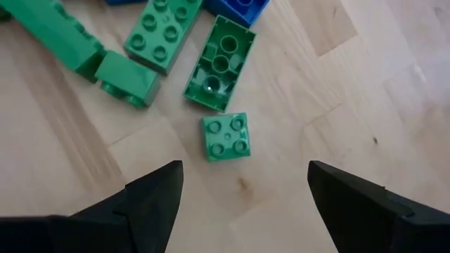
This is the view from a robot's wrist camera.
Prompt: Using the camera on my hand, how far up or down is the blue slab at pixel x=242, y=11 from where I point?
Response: 7.7 cm up

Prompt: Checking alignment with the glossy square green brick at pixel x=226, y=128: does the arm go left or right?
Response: left

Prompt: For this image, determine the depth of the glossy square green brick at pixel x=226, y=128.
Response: about 16.1 cm

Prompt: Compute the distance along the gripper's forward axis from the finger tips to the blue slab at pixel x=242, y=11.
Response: about 9.3 cm

